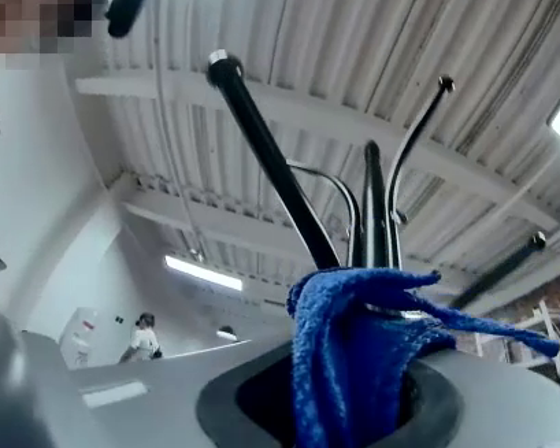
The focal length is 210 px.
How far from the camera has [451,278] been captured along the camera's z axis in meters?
2.335

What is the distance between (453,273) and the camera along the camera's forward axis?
2378 mm

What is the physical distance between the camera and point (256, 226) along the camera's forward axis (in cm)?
278.7

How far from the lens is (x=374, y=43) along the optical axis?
3.317 feet

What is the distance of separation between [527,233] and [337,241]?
2.665 metres

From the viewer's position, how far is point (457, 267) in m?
2.392

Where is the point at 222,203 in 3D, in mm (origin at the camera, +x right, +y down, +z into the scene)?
(-761, -268, 2802)

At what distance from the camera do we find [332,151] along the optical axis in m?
1.755

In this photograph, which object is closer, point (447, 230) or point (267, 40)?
point (267, 40)

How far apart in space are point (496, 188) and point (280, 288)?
13.354ft

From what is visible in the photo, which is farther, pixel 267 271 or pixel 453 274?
pixel 267 271

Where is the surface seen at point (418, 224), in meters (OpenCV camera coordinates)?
(1.569, -0.004, 2.028)

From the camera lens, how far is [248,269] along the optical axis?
4.127 m

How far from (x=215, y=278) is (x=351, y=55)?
3.163m

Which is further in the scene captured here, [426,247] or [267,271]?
[267,271]

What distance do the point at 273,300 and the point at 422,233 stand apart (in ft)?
11.418

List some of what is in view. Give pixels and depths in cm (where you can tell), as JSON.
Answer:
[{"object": "blue cloth", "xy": [336, 388]}, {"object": "pole", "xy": [374, 215], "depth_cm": 22.1}]

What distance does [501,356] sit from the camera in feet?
4.982
